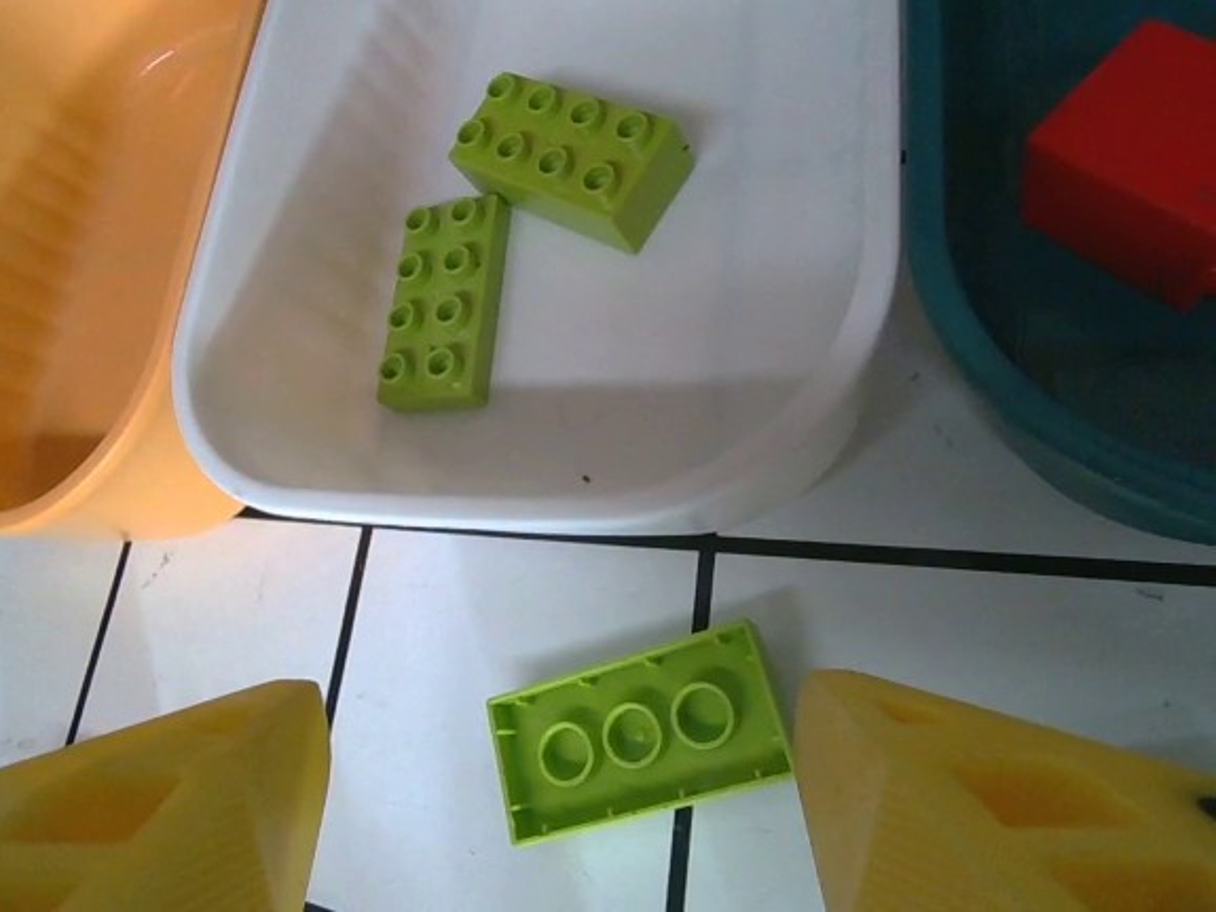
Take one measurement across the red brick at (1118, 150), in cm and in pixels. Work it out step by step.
True size ≈ 4.5 cm
Edges: (1118, 43), (1118, 276)
Size in the image = 276 - 43 = 233 px
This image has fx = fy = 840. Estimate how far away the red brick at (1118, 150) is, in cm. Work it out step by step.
Depth = focal length · true size / size in the image = 840 · 4.5 / 233 = 16.2 cm
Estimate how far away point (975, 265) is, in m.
0.183
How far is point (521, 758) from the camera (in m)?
0.188
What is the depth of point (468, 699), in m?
0.209
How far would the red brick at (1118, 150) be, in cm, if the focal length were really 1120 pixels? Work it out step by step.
Depth = focal length · true size / size in the image = 1120 · 4.5 / 233 = 21.6 cm
